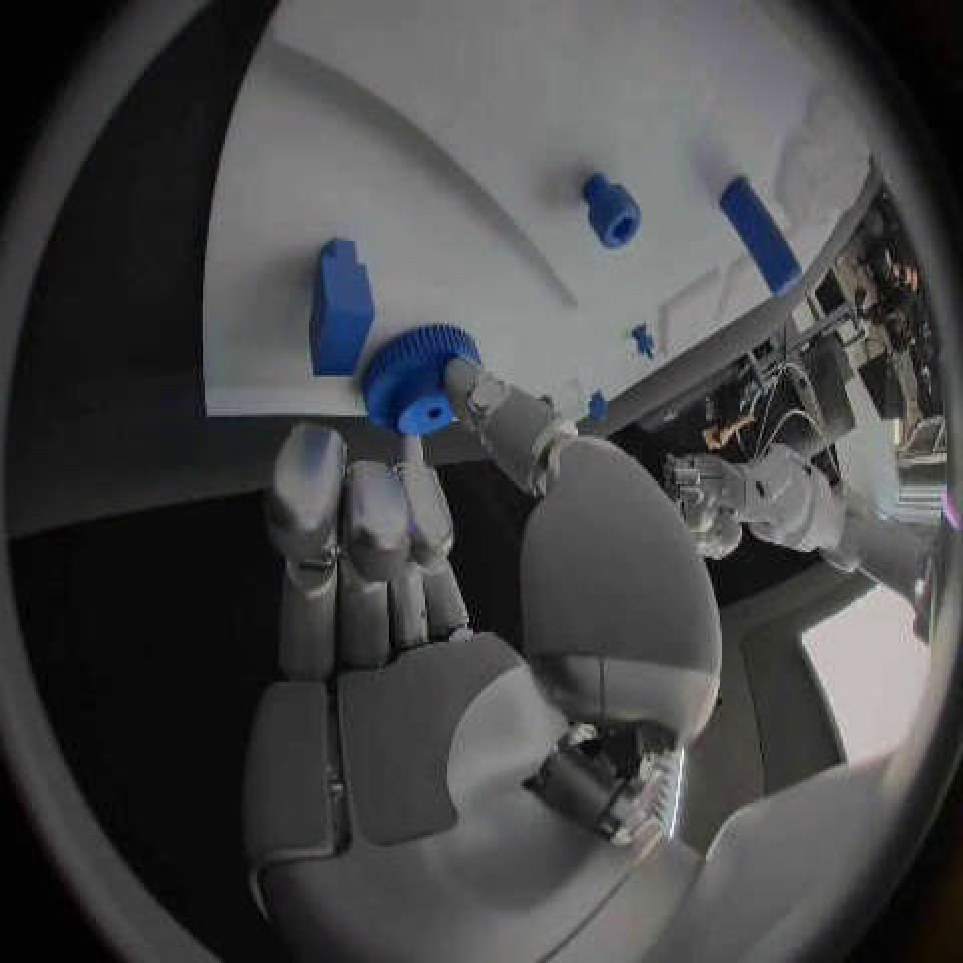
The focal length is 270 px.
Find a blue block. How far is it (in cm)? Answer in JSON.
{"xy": [342, 305], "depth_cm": 5.7}
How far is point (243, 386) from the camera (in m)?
0.09
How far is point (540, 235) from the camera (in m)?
0.07
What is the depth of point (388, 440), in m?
0.20
